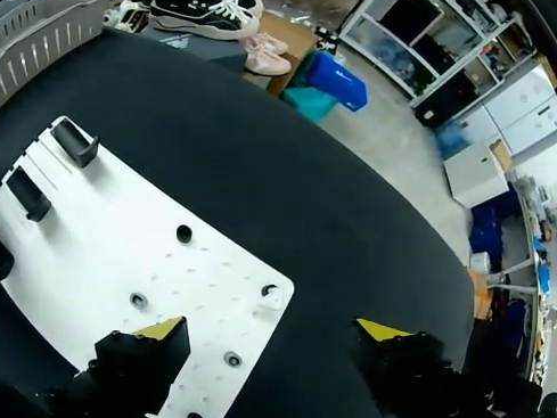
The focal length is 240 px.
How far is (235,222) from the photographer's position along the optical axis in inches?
8.02

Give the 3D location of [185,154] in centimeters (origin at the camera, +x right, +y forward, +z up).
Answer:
(-8.7, 21.0, 5.3)

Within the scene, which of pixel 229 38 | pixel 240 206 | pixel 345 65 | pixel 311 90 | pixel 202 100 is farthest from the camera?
pixel 345 65

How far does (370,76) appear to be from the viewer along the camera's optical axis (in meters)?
2.27

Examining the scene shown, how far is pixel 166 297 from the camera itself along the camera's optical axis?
0.15 meters

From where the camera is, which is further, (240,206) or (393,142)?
(393,142)

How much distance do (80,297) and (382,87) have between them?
2.91 m

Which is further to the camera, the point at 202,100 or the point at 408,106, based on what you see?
the point at 408,106

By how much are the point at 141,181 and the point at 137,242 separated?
0.05m

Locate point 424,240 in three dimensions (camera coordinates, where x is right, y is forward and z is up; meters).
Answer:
(0.217, 0.308, -0.042)

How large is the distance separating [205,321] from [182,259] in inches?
1.97

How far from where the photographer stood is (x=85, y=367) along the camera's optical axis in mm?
103

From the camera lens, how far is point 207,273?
0.17 m

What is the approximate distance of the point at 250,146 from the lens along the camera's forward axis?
243mm

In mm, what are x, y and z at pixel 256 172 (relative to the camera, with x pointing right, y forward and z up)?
(-21, 233, 36)

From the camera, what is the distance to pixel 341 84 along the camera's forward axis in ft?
3.49

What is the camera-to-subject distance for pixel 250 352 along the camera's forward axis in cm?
15.9

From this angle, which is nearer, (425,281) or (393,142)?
(425,281)

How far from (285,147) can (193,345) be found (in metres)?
0.21

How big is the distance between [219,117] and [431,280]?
0.35 metres

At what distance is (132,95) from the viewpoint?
213 millimetres

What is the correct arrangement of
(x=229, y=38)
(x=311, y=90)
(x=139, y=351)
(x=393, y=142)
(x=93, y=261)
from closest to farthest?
1. (x=139, y=351)
2. (x=93, y=261)
3. (x=229, y=38)
4. (x=311, y=90)
5. (x=393, y=142)

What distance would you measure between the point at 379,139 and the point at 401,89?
144.9cm
